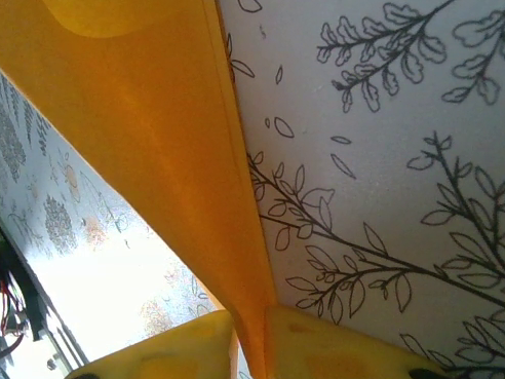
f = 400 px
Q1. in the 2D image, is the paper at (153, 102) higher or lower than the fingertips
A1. higher

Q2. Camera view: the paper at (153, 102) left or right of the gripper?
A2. left

